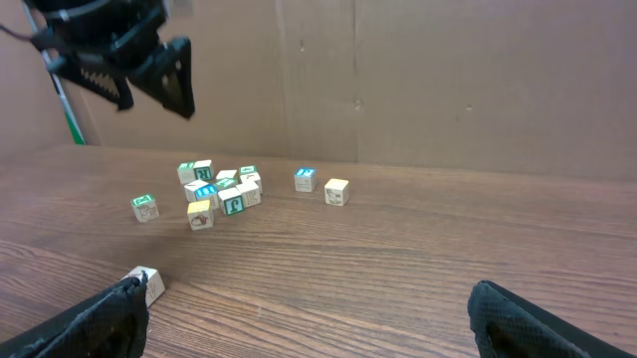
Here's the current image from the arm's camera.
Suppose the picture is reflected across a vertical line. Would the white cube located at (155,287) then sit to the left or right of the small cube located at (336,187)?
Answer: right
If you stuck a marker halfway between the white cube located at (155,287) and the small cube located at (336,187), which side of the marker would the small cube located at (336,187) be on, right or left?
Answer: right
Would the spoon-marked cube located at (200,209) survive a crop that discards everything to the right of the gripper?
Answer: yes
